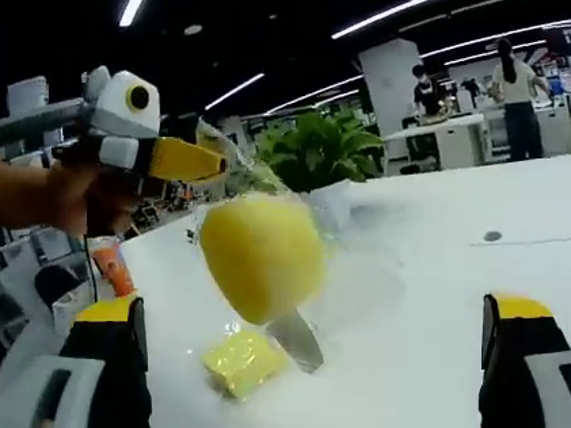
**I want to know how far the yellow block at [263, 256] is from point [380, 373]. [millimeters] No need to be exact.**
244mm

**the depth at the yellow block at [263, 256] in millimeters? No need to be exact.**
143mm

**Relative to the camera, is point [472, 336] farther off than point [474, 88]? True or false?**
false

